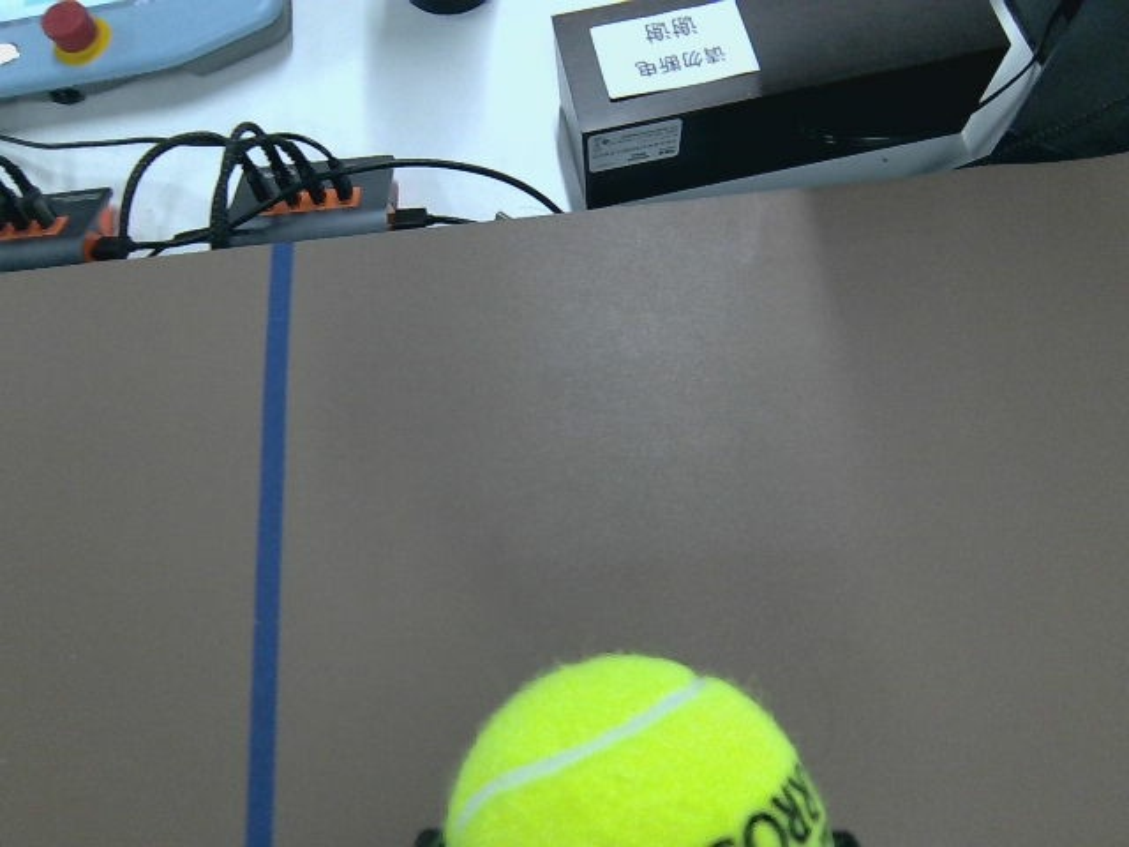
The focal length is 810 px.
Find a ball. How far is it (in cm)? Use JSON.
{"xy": [621, 750], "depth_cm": 12.4}
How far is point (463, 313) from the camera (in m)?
0.363
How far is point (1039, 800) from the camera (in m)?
0.284
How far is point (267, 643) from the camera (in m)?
0.323
